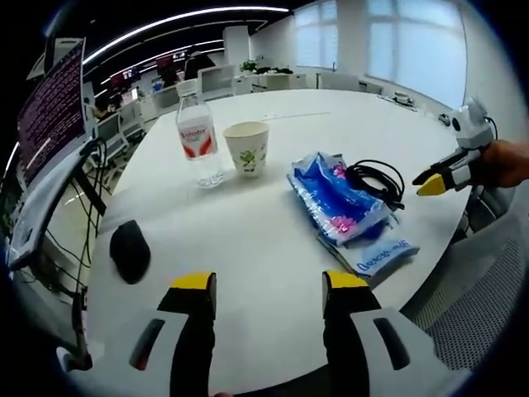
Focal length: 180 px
If someone pokes the right side of the white cap near [188, 87] from the camera's perspective, does it slide closer or farther with respect to the blue packet near [344, 212]?
=> farther
To get the paper cup sliding toward the blue packet near [344, 212], which side of it do I hit, right or left, camera view?
=> left
